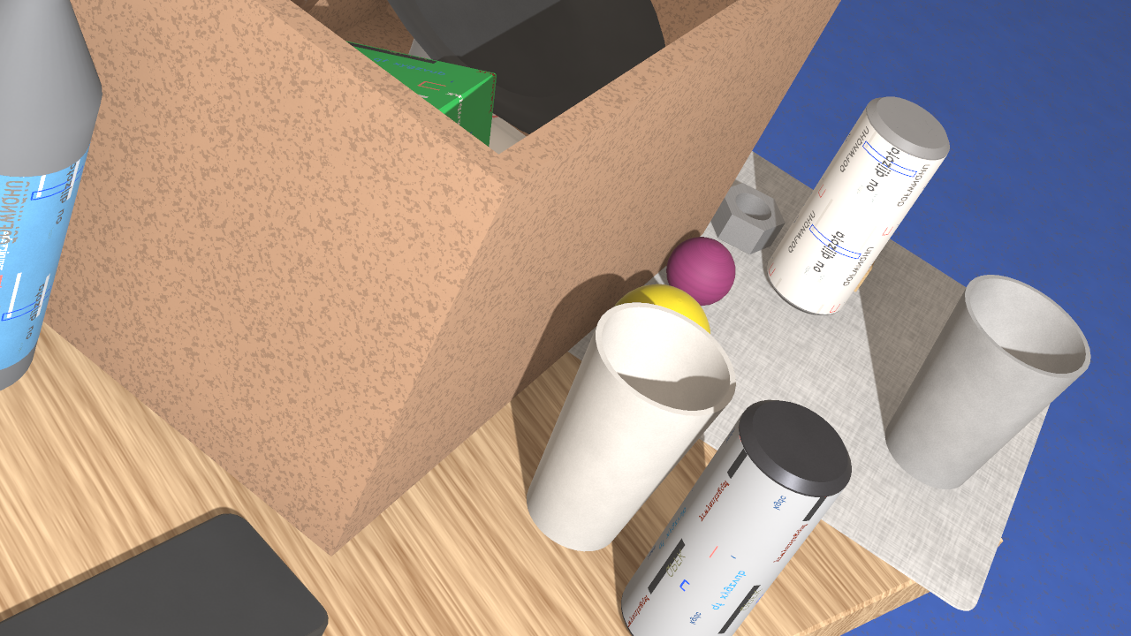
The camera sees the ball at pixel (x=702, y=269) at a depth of 94 centimeters.
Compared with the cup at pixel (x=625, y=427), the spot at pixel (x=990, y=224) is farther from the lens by 179 centimeters.
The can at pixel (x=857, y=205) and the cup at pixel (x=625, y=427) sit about 28 centimeters from each other.
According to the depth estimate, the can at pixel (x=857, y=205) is 95 centimeters from the camera.
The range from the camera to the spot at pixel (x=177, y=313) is 72 centimeters.
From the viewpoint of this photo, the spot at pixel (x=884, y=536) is 89 centimeters away.
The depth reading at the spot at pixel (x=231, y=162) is 67 centimeters.
